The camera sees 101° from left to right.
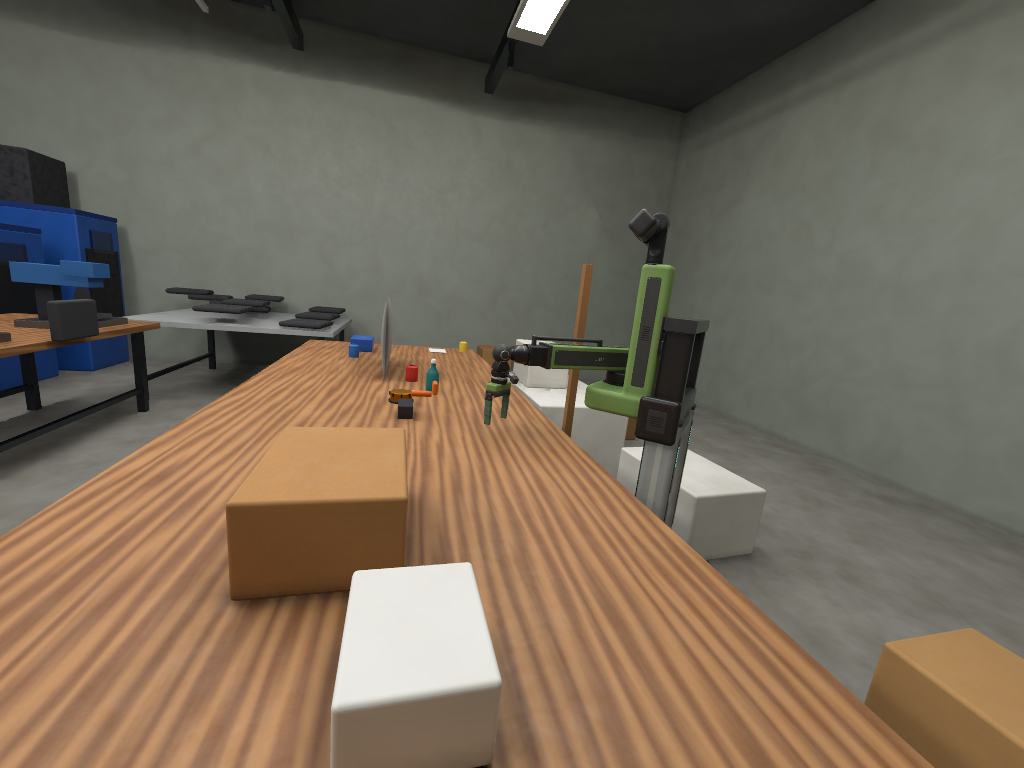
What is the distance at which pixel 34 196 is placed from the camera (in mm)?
4423

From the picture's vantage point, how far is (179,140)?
5.170 m

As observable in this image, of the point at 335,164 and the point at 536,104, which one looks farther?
the point at 536,104

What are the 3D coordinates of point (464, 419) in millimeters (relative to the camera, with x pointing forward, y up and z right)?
(1796, -152, -203)

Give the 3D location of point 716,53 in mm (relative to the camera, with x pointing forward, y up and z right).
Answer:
(5086, 4004, 2478)

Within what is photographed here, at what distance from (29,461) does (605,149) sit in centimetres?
721.6

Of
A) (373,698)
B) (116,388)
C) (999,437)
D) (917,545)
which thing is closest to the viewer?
(373,698)

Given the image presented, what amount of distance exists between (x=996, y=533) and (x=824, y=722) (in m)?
3.886

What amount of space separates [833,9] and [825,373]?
11.927 feet

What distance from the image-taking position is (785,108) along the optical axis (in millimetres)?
4932

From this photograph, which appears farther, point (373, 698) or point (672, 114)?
point (672, 114)

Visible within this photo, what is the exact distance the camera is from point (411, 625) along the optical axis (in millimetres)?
532

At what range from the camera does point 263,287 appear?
575.7 centimetres

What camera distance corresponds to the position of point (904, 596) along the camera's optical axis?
85.22 inches

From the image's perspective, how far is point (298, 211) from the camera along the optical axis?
5.659 meters

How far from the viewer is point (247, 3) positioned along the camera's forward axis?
5.021 meters

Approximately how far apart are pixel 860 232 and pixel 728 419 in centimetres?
246.2

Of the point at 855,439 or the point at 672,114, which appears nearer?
the point at 855,439

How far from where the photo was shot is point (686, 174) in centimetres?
661.2

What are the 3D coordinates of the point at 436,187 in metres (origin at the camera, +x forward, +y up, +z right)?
(6.022, 2.819, -1.083)

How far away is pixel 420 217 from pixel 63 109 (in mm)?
4111

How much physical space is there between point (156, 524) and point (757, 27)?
6.524 metres

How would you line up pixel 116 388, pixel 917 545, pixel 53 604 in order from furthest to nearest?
pixel 116 388
pixel 917 545
pixel 53 604
